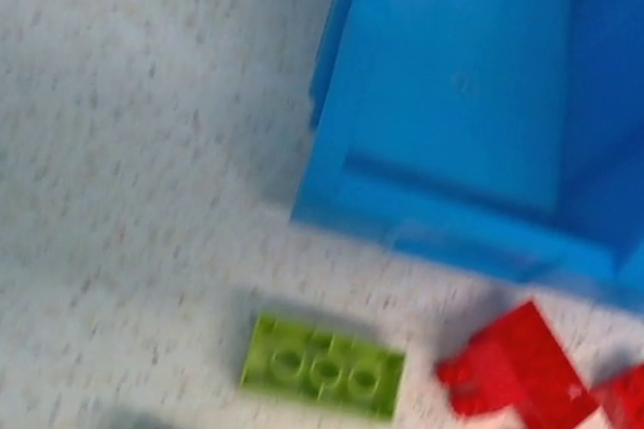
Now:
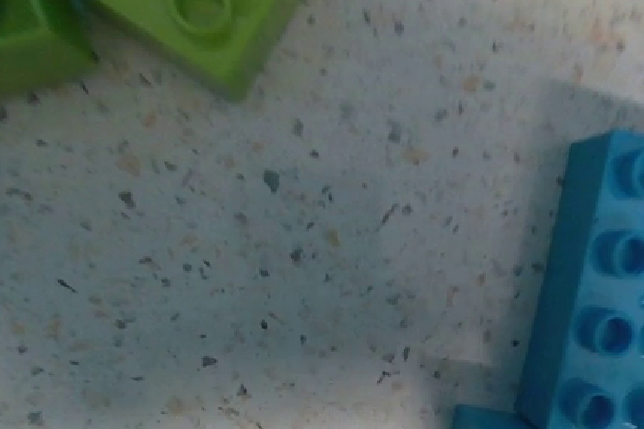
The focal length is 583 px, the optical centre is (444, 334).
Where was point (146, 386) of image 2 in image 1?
out of view
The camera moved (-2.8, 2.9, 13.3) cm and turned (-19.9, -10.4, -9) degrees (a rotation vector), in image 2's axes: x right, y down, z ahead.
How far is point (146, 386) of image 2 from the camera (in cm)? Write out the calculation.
Match in image 1: out of view, so can't triangulate
Estimated depth ~ 11.9 cm
